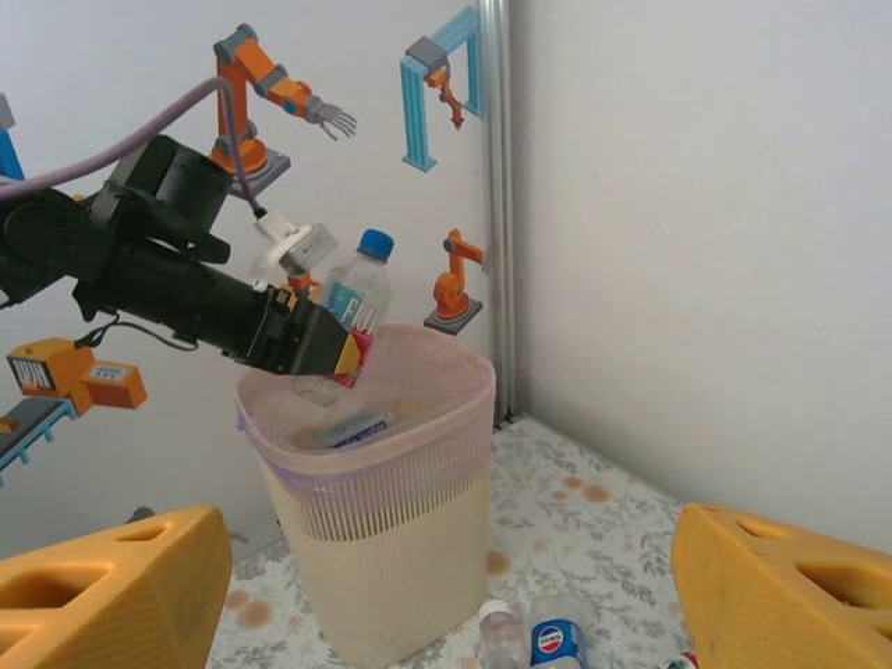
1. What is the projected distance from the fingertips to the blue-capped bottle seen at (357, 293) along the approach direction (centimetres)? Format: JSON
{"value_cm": 37.2}
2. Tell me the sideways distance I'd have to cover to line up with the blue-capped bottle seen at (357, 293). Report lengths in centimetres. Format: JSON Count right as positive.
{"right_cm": -7.8}
